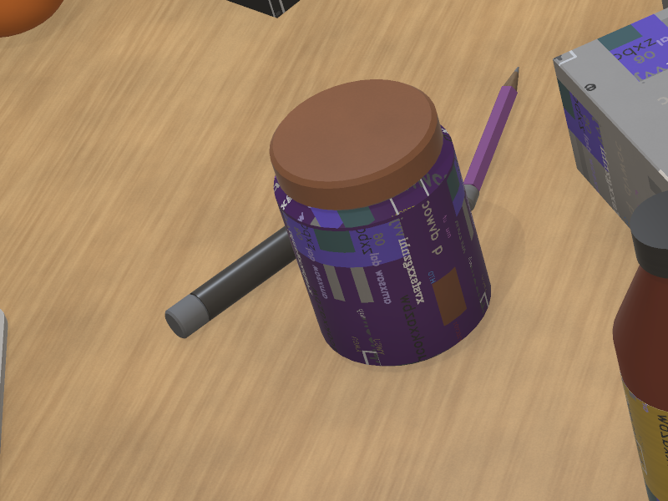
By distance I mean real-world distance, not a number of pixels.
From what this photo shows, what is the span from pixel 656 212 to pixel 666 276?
2.2 centimetres

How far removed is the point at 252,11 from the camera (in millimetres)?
1143

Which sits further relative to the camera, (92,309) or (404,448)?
(92,309)

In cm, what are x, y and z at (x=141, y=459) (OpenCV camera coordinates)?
(-8.1, 8.8, 89.6)

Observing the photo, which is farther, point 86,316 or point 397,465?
point 86,316

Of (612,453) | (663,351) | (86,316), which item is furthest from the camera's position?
(86,316)

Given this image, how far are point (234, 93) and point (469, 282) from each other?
0.247 m

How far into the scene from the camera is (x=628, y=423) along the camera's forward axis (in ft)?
2.763

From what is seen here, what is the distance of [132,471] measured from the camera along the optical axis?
892mm

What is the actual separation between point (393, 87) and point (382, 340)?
4.14 inches

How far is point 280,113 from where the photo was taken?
1064 millimetres

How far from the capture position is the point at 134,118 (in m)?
1.092

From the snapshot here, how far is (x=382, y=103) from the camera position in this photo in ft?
2.851

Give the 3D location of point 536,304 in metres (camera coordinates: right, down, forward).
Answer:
(0.087, 0.023, 0.909)

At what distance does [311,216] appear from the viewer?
853mm

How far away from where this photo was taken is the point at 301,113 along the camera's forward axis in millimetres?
878

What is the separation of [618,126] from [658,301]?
19.9cm

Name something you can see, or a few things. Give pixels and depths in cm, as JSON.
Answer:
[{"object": "jar", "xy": [380, 222], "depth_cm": 84.3}]
